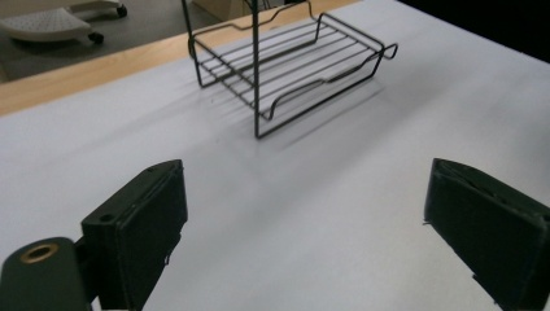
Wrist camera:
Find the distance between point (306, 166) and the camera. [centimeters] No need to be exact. Roughly 26 centimeters.
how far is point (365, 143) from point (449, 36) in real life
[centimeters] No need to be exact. Roughly 32 centimeters.
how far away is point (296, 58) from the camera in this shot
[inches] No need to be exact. Roughly 15 inches.
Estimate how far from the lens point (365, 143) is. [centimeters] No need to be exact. Roughly 29 centimeters.
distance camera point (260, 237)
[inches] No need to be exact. Roughly 8 inches.
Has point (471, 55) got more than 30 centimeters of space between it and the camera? Yep.
